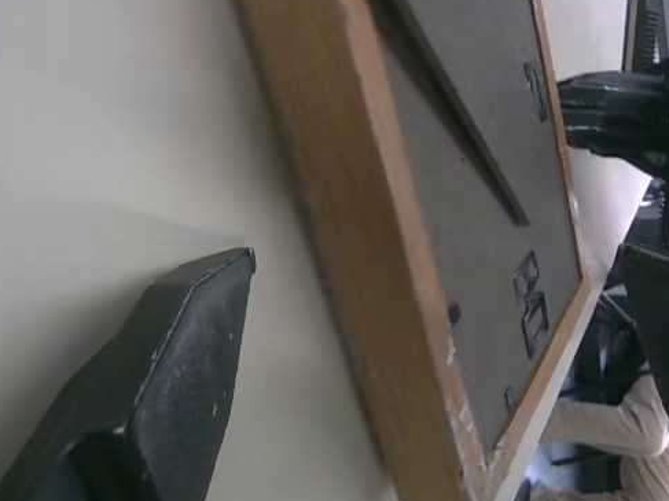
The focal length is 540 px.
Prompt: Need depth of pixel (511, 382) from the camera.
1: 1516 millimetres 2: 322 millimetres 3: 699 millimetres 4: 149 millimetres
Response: 4

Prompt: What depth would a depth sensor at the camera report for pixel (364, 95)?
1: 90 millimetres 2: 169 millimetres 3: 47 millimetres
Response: 1

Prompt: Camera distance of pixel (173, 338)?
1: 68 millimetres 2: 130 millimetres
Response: 1

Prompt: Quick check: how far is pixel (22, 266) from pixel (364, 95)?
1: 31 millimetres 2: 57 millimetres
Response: 2

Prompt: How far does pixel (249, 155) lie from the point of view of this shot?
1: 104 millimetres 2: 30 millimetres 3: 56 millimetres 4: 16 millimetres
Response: 1

